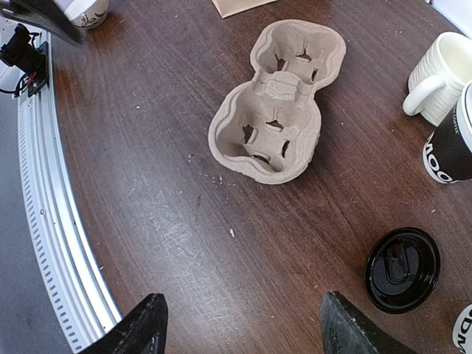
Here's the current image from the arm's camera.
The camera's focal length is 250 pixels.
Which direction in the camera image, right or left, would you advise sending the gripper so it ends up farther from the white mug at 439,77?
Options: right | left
left

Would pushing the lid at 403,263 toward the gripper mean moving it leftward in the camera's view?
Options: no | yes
yes

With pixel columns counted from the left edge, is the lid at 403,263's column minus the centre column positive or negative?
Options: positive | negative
positive

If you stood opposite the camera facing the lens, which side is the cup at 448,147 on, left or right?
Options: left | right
left

